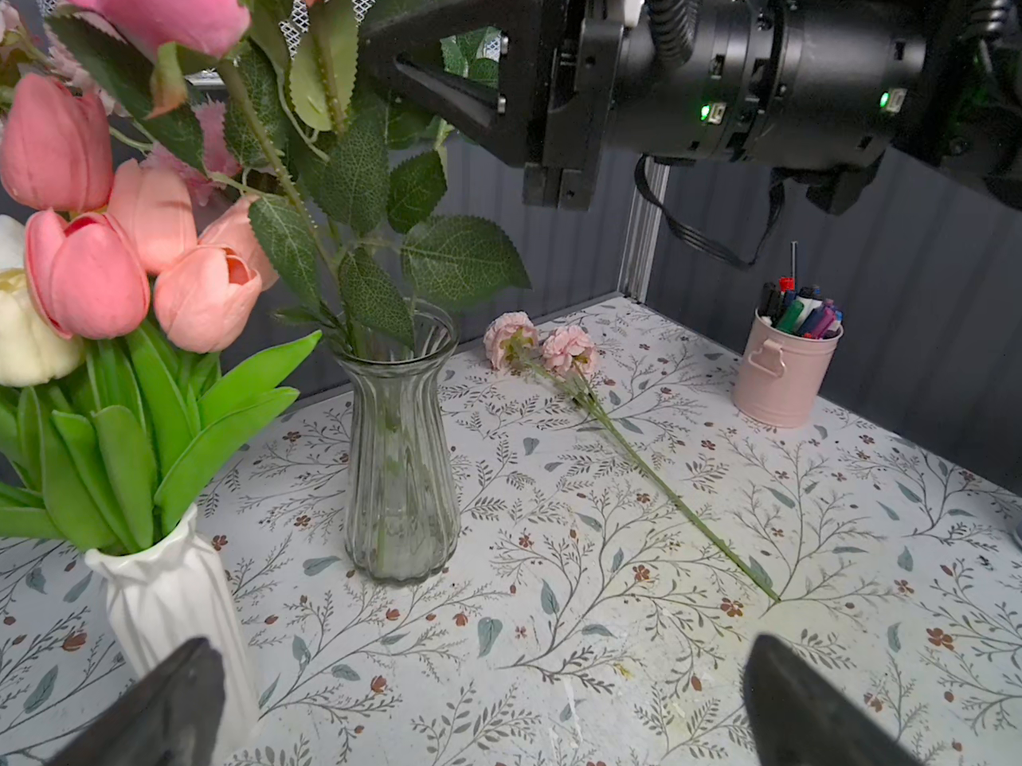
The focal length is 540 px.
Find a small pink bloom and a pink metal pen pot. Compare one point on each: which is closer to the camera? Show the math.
Small pink bloom: at (88, 277), depth ≈ 18.6 cm
Pink metal pen pot: at (783, 367), depth ≈ 61.8 cm
Comparison: 18.6 < 61.8
Closer: small pink bloom
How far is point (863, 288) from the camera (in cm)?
70.1
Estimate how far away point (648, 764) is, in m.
0.355
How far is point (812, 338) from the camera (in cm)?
61.1
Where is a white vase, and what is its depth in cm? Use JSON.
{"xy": [167, 586], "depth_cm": 27.4}
